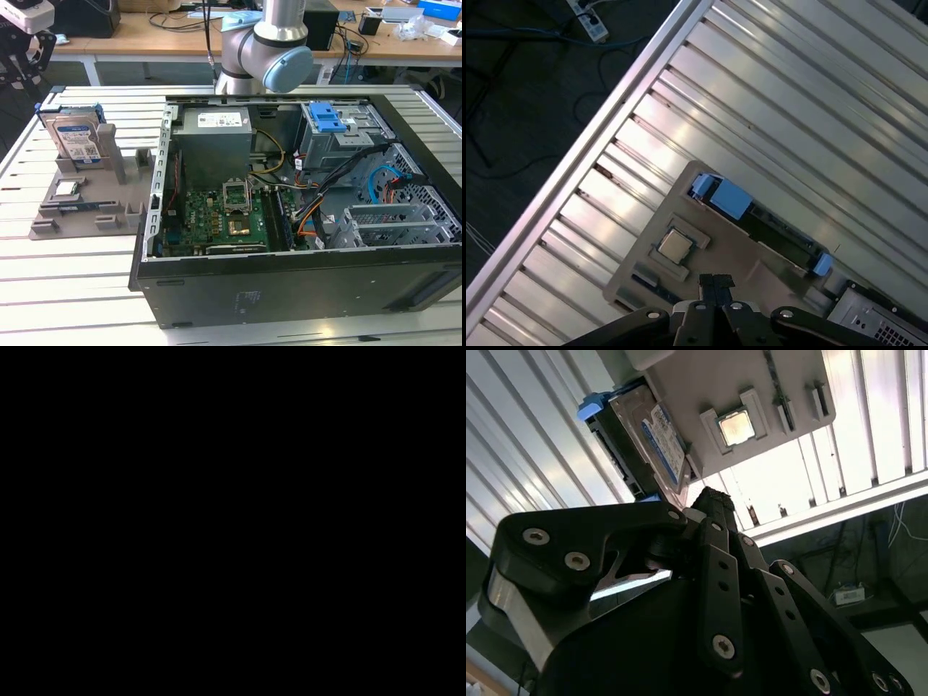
The disk at column 649, row 436 vs the surface at column 925, row 544, which is nearer the lens?
The disk at column 649, row 436.
Camera-wise, the surface at column 860, row 366 or the surface at column 904, row 567, which is closer?
The surface at column 860, row 366.
Checking: how far is the surface at column 551, row 601 from my camera right now? [mm]
71 mm.
How far back from the lens is the surface at column 736, row 457? [mm]
347 mm.
depth of the surface at column 908, row 574
[mm]
1477 mm.
